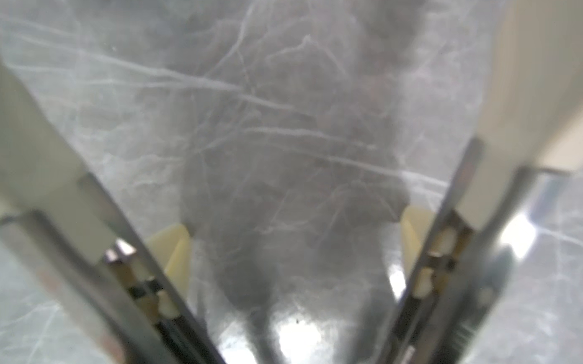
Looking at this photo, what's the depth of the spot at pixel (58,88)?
8.0 cm

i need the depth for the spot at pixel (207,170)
8.4 cm

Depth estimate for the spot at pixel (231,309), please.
9.3 cm

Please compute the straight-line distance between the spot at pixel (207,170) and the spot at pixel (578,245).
11.8 cm

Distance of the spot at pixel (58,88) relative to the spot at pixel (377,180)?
9.4 cm

